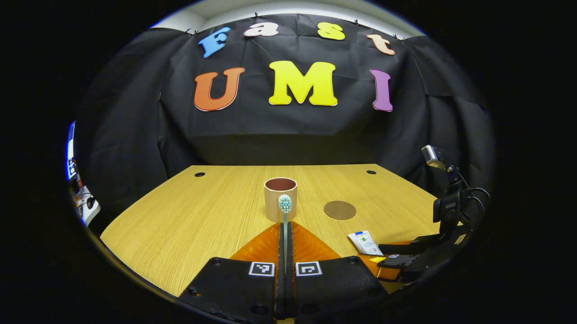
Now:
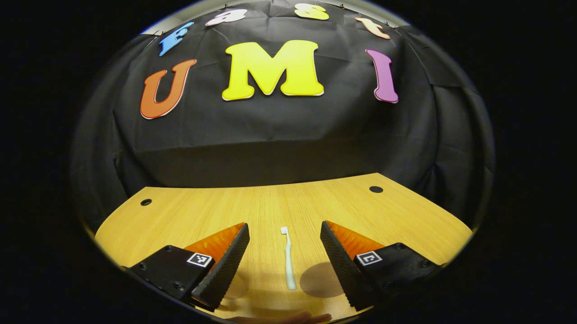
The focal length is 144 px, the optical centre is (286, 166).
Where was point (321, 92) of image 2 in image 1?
[335, 103]
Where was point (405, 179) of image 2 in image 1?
[398, 170]
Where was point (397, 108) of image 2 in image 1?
[392, 115]
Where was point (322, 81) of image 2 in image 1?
[337, 95]
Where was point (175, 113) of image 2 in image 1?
[230, 108]
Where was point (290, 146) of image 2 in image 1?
[313, 138]
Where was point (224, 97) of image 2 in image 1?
[270, 102]
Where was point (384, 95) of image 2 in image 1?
[381, 106]
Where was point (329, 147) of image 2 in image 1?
[339, 141]
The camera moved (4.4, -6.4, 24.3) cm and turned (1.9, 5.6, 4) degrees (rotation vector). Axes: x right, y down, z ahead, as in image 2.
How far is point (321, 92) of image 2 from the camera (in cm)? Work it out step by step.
Match in image 1: (335, 103)
Lens distortion: too large to triangulate
Depth by eye: about 44.8 cm
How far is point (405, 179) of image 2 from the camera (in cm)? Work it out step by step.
Match in image 1: (398, 170)
Lens distortion: too large to triangulate
Depth by eye: about 46.2 cm
